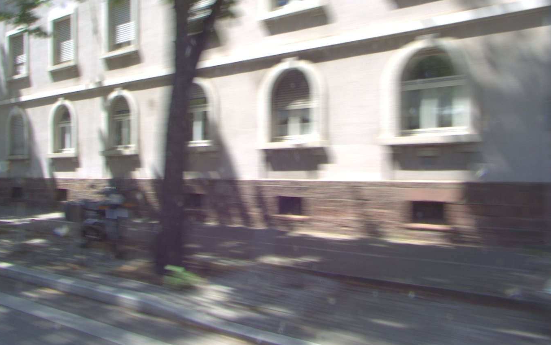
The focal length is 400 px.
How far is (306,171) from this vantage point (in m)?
9.17

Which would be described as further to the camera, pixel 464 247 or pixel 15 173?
pixel 15 173

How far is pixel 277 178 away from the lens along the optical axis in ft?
31.3

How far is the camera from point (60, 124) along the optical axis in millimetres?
14332

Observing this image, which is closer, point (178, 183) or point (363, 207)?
point (178, 183)

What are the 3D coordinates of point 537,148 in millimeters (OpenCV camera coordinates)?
(4465, -401, 6974)

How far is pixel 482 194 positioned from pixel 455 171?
24.3 inches

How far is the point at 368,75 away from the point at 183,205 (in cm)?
494

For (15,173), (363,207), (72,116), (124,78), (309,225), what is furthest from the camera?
(15,173)

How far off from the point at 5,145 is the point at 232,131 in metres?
11.5

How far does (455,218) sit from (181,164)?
513cm

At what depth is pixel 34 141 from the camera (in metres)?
14.8

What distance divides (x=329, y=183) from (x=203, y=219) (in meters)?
3.71

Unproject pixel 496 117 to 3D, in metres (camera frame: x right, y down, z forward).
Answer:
(3.92, -0.95, 7.25)

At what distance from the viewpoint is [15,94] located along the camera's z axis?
15572 millimetres

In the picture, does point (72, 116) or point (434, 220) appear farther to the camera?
point (72, 116)

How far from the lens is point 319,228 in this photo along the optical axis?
29.2 feet

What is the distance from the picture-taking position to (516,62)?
7.11 meters

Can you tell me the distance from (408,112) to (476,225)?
2462mm

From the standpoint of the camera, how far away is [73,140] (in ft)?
46.8

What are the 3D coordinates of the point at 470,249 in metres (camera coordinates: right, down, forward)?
(3.40, 1.29, 7.09)

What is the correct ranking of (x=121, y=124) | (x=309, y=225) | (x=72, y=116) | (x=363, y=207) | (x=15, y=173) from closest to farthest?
(x=363, y=207) → (x=309, y=225) → (x=121, y=124) → (x=72, y=116) → (x=15, y=173)

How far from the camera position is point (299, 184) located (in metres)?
9.14
